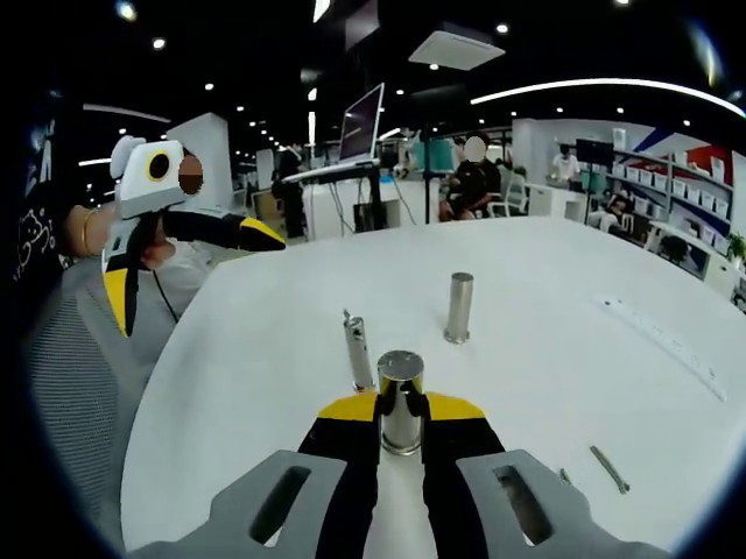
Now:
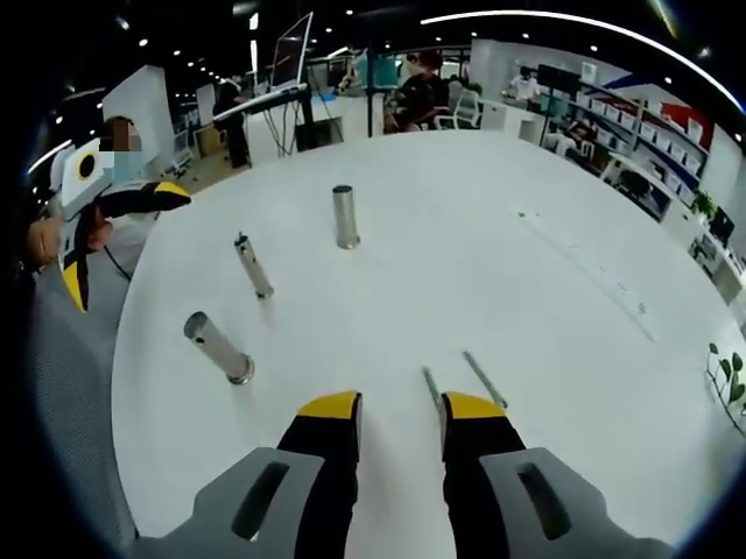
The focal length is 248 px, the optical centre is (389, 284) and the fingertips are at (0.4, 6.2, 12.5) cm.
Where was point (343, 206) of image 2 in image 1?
[461, 296]
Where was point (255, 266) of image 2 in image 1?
[365, 355]
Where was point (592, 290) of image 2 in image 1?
[674, 365]
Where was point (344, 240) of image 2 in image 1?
[453, 333]
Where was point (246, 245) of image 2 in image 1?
[360, 328]
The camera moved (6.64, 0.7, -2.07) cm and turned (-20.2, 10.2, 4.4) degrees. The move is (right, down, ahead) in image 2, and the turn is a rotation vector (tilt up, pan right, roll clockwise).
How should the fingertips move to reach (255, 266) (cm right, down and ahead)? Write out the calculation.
Match in image 1: (365, 355)
Lens distortion: too large to triangulate
Depth by eye ≈ 18.5 cm
Right of the camera ≈ -11.1 cm
Down from the camera ≈ -1.5 cm
Offset = (right, down, depth) - fingertips = (-11.1, -1.5, 18.5) - (0.4, 6.2, 12.5) = (-11.5, -7.7, 6.0) cm
Is that point where the fingertips would close? no
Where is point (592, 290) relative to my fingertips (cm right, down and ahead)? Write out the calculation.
Match in image 1: (674, 365)
Lens distortion: too large to triangulate
Depth by eye ≈ 21.3 cm
Right of the camera ≈ 23.4 cm
Down from the camera ≈ 0.8 cm
Offset = (right, down, depth) - fingertips = (23.4, 0.8, 21.3) - (0.4, 6.2, 12.5) = (23.0, -5.4, 8.8) cm
Is that point where the fingertips would close? no
